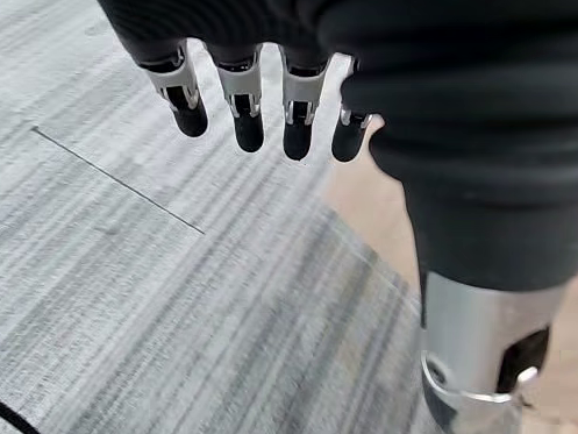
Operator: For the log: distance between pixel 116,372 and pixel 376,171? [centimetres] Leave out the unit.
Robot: 39.0
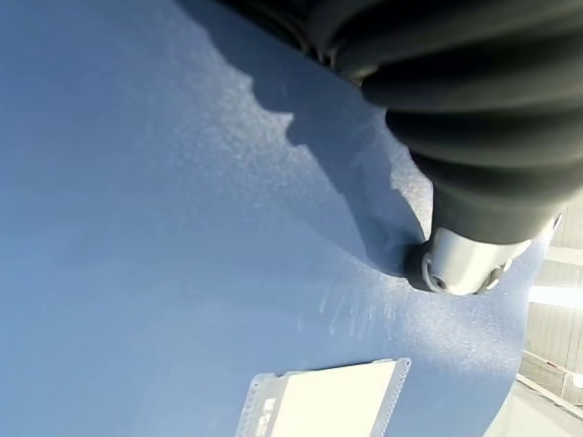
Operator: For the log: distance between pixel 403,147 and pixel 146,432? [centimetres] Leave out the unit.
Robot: 12.5
